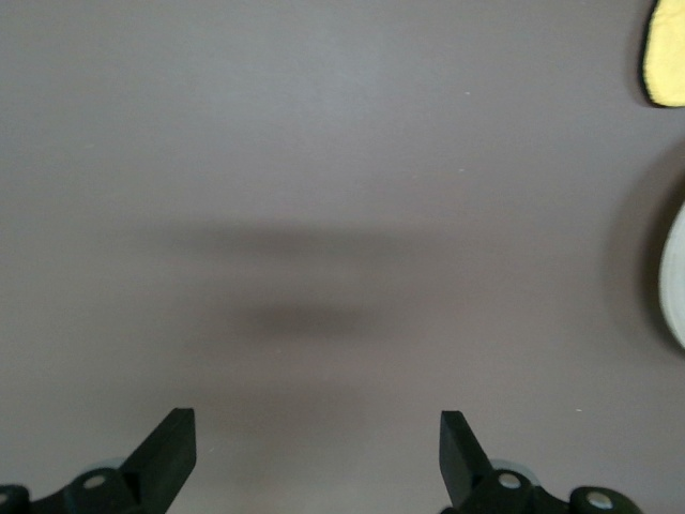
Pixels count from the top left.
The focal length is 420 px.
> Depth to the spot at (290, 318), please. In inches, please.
It's roughly 17.9 inches from the lens.
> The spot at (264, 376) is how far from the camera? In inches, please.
It's about 18.5 inches away.
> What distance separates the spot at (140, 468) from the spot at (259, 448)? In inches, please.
Approximately 16.5 inches.
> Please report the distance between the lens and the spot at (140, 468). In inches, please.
It's about 4.5 inches away.
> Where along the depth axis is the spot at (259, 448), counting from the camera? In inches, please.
It's roughly 19.5 inches from the lens.
